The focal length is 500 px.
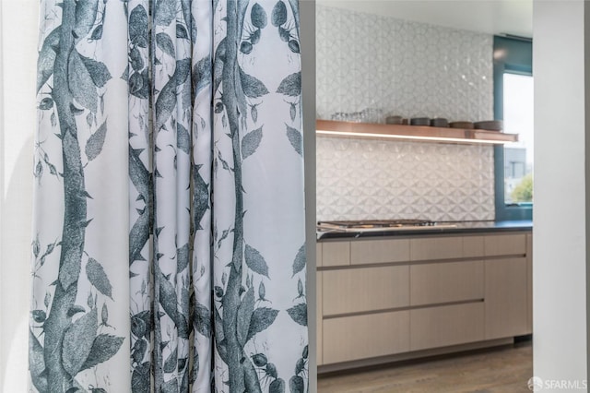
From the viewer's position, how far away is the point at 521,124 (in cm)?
443

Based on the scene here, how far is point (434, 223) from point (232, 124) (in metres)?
2.96

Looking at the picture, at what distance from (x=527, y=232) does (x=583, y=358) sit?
2310 millimetres

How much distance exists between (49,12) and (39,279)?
488 millimetres

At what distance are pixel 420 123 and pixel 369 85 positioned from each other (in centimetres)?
48

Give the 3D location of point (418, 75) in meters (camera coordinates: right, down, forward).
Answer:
(0.99, -0.97, 4.02)

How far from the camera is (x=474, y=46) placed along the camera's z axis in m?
4.23

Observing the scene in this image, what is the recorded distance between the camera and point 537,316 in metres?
1.69

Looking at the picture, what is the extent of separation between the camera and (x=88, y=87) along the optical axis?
3.10 feet

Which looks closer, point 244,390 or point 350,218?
point 244,390

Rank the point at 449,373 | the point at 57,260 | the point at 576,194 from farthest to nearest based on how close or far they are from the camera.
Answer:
the point at 449,373 → the point at 576,194 → the point at 57,260

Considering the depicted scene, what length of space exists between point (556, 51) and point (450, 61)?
8.65 feet

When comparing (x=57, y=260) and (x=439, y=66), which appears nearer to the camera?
(x=57, y=260)

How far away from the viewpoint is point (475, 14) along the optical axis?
383cm

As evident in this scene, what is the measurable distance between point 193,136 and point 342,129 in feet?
8.07

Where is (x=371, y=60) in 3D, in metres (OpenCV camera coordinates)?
(0.59, -1.04, 3.82)

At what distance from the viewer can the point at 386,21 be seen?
3.88 metres

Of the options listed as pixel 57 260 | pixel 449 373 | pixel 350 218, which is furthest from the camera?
pixel 350 218

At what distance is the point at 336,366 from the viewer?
3.07m

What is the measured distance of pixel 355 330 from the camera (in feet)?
10.0

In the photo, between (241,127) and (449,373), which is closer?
(241,127)

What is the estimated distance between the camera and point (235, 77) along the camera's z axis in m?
1.05

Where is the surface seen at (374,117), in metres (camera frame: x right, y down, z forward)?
(0.60, -0.60, 3.80)
